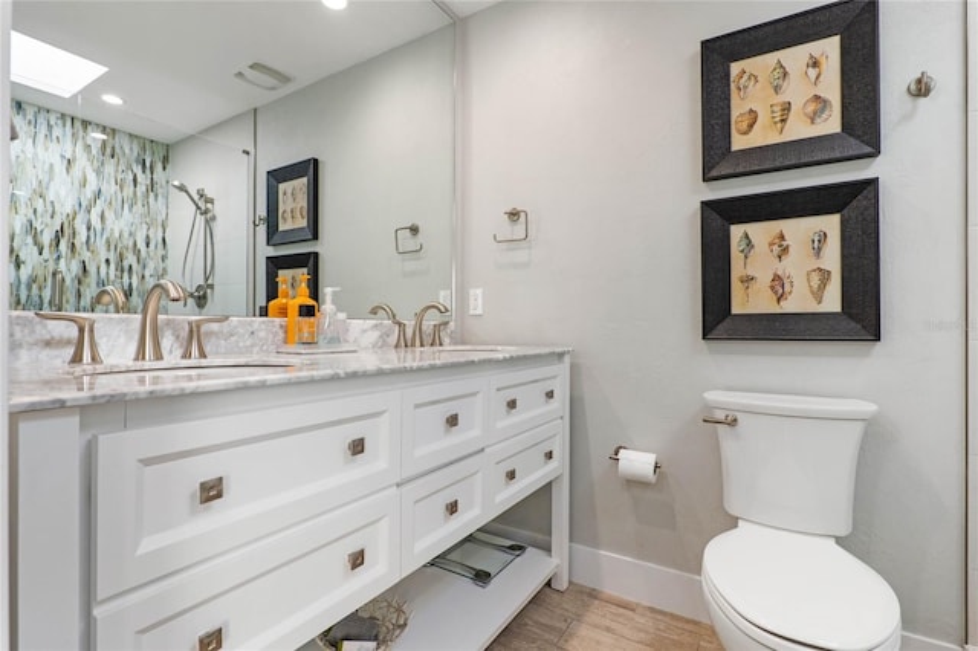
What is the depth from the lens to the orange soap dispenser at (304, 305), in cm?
164.2
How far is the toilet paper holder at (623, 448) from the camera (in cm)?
181.4
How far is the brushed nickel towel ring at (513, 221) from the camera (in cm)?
205.7
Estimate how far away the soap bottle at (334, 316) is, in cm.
181.8
